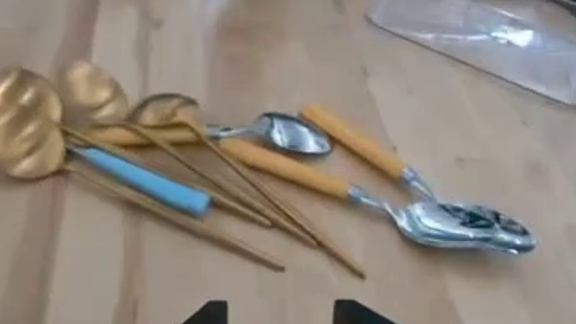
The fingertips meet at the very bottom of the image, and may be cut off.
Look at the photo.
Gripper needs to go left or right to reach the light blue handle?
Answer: Left.
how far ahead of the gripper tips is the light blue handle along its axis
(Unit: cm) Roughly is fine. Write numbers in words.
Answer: Twenty-one centimetres.
